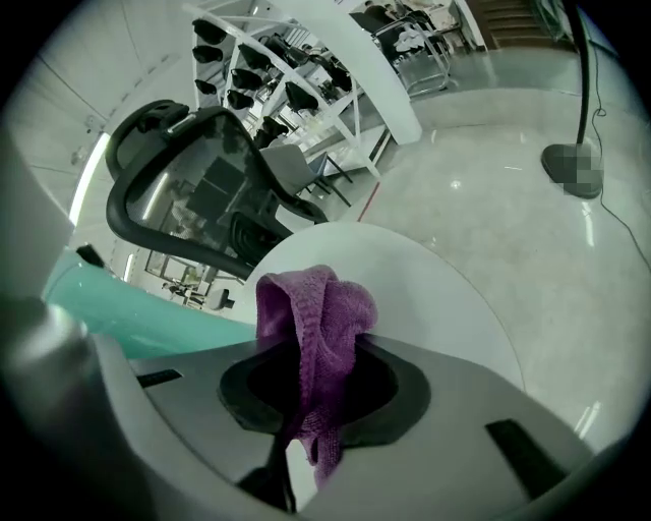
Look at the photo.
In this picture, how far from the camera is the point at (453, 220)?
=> 69.5 cm
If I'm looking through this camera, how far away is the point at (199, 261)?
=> 30.6 cm
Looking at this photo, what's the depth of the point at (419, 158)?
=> 100.1 cm
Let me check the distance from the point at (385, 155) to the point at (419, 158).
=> 38.4 cm
